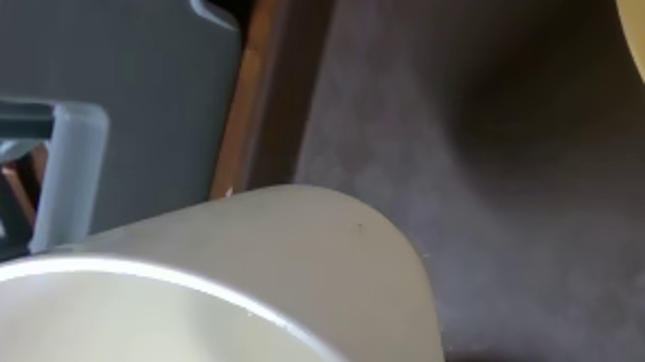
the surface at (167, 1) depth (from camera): 232mm
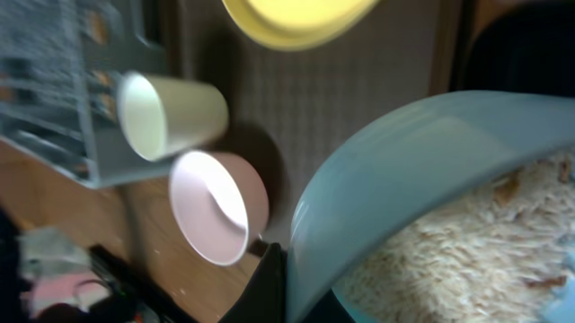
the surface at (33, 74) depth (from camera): 628mm
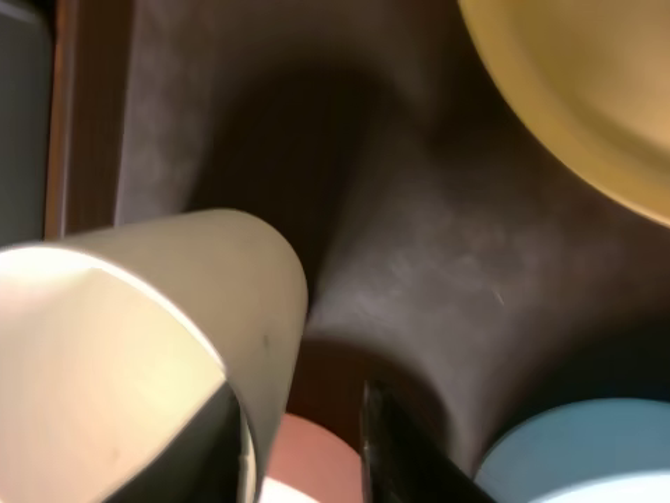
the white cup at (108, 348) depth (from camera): 128mm
